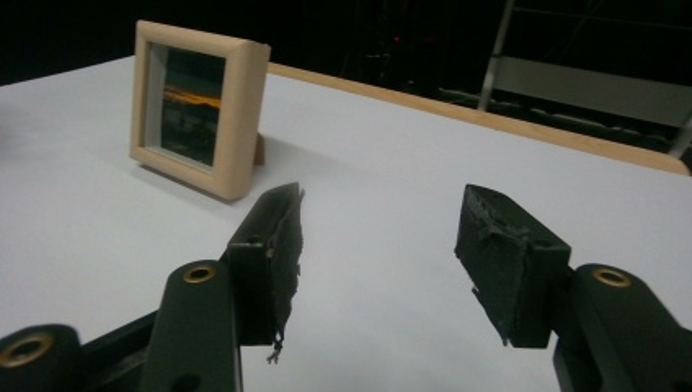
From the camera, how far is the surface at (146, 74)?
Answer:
Estimated at 297 millimeters.
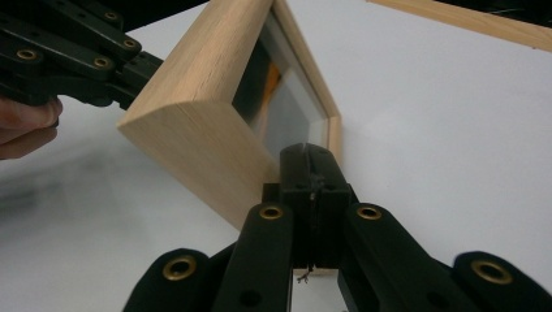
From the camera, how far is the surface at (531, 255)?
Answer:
Estimated at 150 millimeters.
